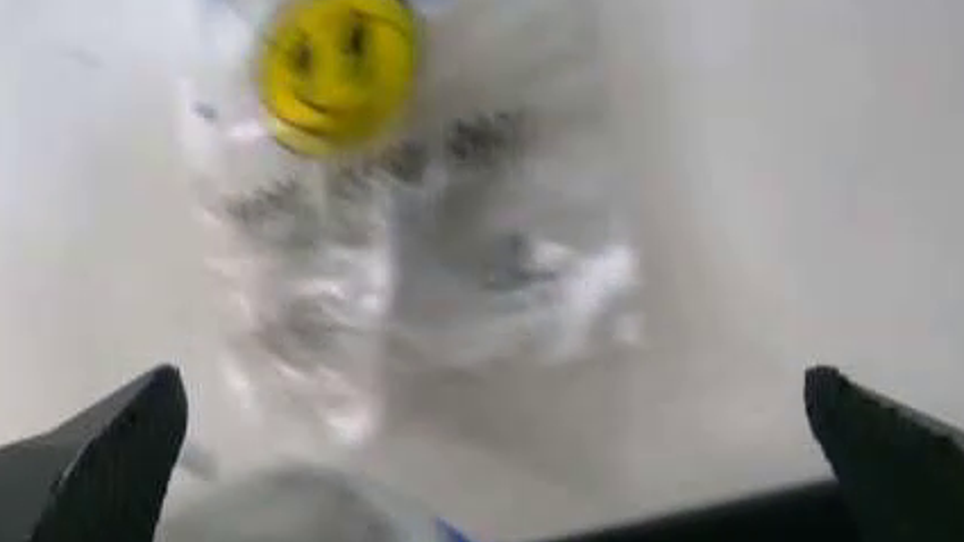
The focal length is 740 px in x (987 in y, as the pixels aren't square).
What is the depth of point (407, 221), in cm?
46.7
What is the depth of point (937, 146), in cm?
41.6
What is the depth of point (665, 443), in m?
0.536
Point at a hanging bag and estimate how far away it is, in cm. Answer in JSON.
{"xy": [354, 123], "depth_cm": 45.1}
